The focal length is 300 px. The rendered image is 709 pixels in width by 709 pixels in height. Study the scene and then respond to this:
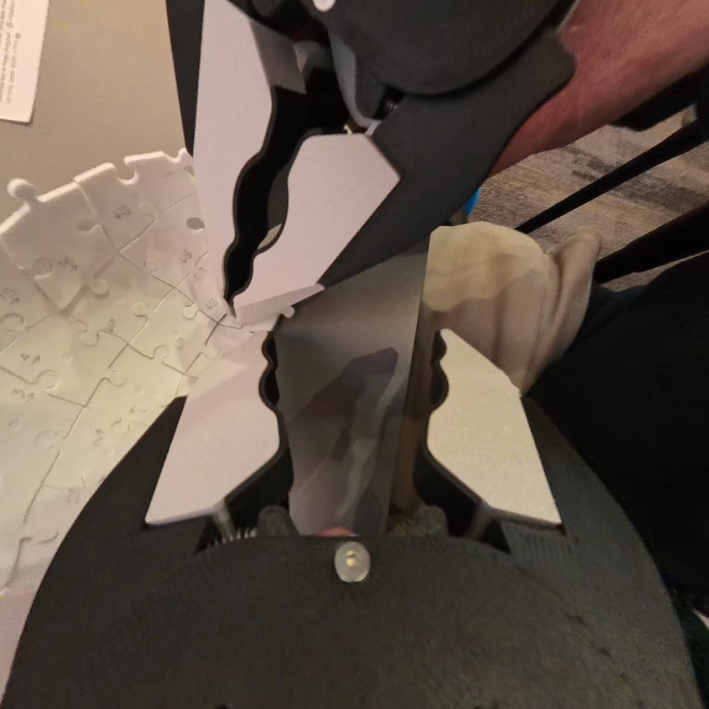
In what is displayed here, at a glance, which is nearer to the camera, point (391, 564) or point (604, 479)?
point (391, 564)

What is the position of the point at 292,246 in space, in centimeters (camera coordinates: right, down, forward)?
(-1.9, -3.4, 9.2)

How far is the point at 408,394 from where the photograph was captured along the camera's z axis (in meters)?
0.176

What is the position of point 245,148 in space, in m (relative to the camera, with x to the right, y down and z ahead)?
(-0.030, -0.058, 0.083)

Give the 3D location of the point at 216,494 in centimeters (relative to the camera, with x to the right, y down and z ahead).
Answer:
(-2.9, 2.9, 6.3)

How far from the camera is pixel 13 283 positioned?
0.083 meters

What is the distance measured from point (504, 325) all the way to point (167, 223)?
19.3 centimetres

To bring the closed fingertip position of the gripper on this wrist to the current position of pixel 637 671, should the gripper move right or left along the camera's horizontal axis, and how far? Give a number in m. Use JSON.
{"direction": "right", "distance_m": 0.039}

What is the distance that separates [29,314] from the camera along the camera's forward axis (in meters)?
0.087

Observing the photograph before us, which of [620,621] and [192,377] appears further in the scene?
[192,377]

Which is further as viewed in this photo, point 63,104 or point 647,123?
point 63,104

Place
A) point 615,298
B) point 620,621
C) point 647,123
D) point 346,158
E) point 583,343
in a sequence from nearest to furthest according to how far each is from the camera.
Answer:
point 620,621, point 346,158, point 647,123, point 583,343, point 615,298

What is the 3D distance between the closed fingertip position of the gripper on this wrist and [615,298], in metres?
0.208

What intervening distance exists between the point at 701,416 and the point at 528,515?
10.1 cm

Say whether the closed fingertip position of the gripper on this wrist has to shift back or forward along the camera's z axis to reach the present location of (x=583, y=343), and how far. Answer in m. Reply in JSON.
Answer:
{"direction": "forward", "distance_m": 0.039}

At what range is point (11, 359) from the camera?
8.4cm

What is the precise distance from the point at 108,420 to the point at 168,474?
0.057 meters

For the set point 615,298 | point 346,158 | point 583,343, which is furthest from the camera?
point 615,298

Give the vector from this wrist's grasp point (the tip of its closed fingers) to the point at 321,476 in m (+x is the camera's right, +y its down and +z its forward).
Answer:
(-0.017, 0.072, 0.007)

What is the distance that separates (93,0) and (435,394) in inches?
9.69

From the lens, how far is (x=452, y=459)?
0.229 ft

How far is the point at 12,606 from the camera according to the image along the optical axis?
0.122 metres

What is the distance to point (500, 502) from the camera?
2.41 inches

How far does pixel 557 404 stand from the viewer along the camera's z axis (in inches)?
6.48

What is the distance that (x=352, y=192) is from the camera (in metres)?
0.075

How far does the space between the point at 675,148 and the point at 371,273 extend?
22.74 inches

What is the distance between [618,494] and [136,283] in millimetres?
209
